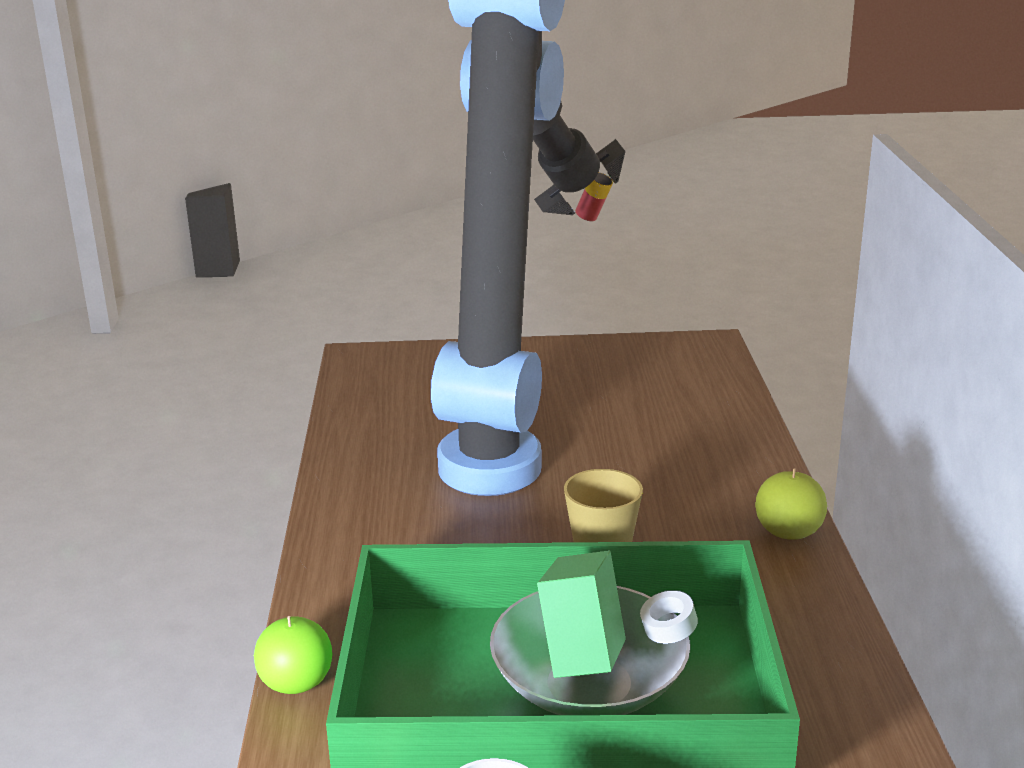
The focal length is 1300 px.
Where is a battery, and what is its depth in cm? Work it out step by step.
Pixel: (594, 198)
Endpoints: (584, 218), (604, 174)
Span in pixels = sqrt((604 - 584)^2 + (218 - 174)^2) = 48 px
Actual span ≈ 6.6 cm
Distance from the camera = focal length * actual span / span in pixels = 1300 * 6.6 / 48 = 178.8 cm
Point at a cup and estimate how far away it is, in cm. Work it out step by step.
Pixel: (603, 495)
Endpoints: (567, 506), (639, 505)
Span in pixels = sqrt((639 - 567)^2 + (506 - 505)^2) = 72 px
Actual span ≈ 7.4 cm
Distance from the camera = focal length * actual span / span in pixels = 1300 * 7.4 / 72 = 133.6 cm
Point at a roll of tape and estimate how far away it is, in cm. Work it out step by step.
Pixel: (672, 626)
Endpoints: (644, 625), (694, 608)
Span in pixels = sqrt((694 - 644)^2 + (625 - 608)^2) = 53 px
Actual span ≈ 4.8 cm
Distance from the camera = focal length * actual span / span in pixels = 1300 * 4.8 / 53 = 117.7 cm
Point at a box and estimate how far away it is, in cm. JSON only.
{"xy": [582, 614], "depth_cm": 112.9}
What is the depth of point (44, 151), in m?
3.485
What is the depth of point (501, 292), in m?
1.440
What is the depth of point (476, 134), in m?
1.405
